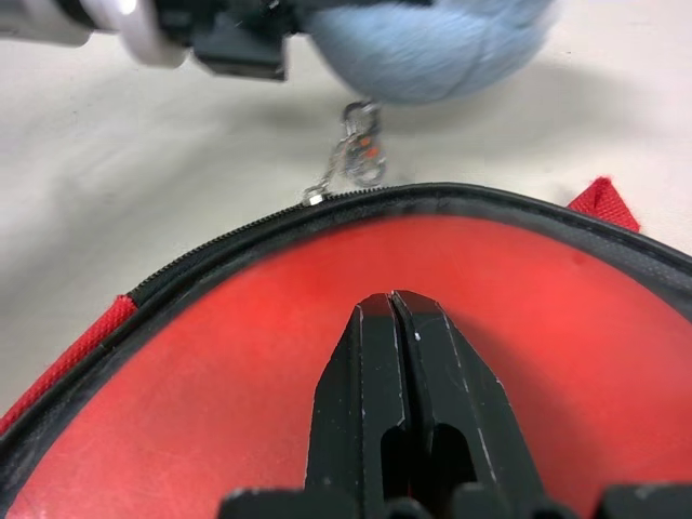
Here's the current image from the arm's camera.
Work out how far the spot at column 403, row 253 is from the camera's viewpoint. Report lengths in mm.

120 mm

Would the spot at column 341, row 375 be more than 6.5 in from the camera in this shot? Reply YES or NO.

NO

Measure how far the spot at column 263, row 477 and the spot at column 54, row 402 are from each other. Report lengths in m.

0.054 m

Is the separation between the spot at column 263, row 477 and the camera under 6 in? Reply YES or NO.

YES

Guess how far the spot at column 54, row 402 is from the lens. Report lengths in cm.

10.1 cm

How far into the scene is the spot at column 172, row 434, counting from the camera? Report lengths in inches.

3.9 in

